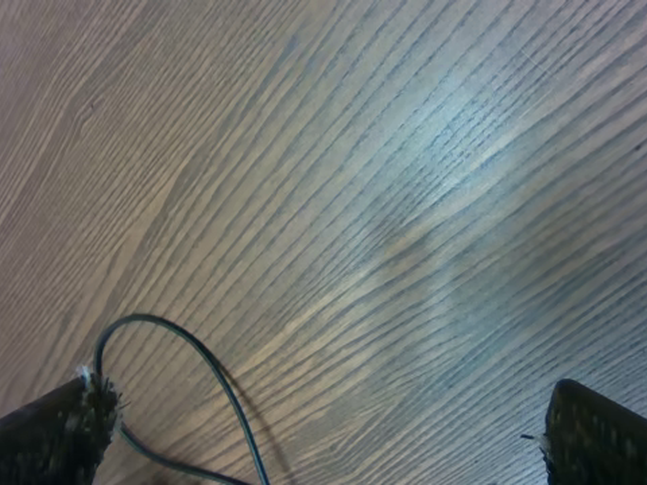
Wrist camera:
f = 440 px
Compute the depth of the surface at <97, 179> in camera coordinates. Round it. 32 centimeters.
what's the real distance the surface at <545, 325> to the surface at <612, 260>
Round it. 4 centimeters.
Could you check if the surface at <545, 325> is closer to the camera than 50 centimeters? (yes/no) Yes.
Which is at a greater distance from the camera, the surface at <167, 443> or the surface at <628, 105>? The surface at <167, 443>.
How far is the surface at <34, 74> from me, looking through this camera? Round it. 33 centimeters.
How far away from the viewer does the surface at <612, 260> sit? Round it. 20 centimeters.
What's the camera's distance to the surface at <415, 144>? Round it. 23 centimeters.
